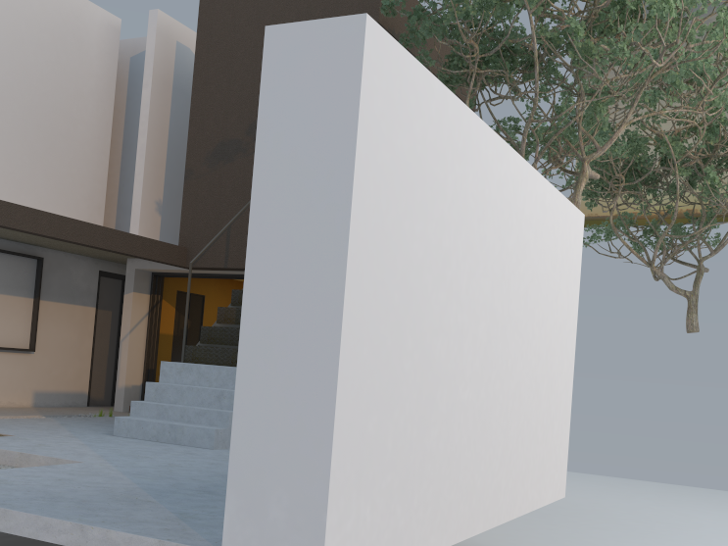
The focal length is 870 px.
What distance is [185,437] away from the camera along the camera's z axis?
767 centimetres

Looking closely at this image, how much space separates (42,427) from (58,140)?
5191 mm

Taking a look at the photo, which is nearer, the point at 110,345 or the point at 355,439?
the point at 355,439

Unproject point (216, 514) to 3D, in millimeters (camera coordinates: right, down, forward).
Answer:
(-769, 1252, 4414)

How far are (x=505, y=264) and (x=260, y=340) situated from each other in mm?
2218

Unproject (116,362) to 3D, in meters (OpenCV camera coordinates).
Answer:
(-3.81, 1.37, 13.20)

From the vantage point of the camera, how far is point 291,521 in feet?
11.2

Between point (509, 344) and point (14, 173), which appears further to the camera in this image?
point (14, 173)

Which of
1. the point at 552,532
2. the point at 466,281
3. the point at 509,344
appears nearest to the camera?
the point at 466,281

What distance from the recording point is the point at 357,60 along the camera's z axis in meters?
3.57

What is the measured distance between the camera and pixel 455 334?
15.1 ft

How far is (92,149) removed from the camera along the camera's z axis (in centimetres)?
1270

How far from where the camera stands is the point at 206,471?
6.07m

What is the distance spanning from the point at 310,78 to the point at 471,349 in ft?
6.25

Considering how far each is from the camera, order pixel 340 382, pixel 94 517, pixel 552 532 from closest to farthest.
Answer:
pixel 340 382, pixel 94 517, pixel 552 532

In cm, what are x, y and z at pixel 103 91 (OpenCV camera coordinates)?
(-383, -265, 1290)

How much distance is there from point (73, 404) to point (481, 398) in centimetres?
889

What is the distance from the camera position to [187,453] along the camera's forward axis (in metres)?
7.08

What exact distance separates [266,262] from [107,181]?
10941mm

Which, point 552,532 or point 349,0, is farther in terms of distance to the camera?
point 349,0

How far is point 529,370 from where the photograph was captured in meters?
5.95

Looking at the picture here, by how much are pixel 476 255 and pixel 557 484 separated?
2.76m

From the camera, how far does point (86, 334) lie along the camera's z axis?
496 inches
